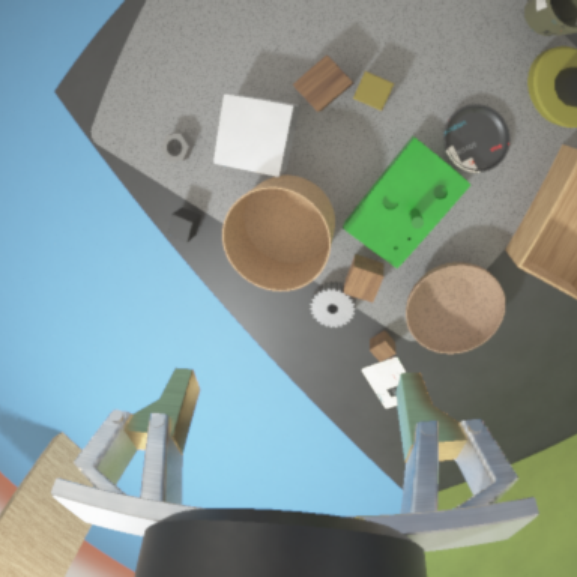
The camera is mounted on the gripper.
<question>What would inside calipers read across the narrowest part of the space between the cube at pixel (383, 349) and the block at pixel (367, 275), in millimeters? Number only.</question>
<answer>64</answer>
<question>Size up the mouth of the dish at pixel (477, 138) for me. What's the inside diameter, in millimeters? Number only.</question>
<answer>70</answer>
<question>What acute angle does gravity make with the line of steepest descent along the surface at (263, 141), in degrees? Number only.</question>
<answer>90</answer>
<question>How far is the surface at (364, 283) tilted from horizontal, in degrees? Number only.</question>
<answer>0</answer>
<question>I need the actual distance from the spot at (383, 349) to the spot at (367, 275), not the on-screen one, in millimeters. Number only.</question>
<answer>112</answer>
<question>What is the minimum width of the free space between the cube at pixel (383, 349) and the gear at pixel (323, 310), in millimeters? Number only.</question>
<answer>47</answer>
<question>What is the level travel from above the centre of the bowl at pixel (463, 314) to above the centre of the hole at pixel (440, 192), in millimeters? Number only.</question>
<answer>140</answer>
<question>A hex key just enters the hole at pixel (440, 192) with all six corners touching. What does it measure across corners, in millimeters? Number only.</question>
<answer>16</answer>
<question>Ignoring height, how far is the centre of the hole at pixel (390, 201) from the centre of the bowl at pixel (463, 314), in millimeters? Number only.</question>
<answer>150</answer>
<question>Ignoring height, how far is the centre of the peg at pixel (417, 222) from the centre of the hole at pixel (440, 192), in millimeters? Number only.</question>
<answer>36</answer>
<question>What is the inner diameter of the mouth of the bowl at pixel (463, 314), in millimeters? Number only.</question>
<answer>117</answer>
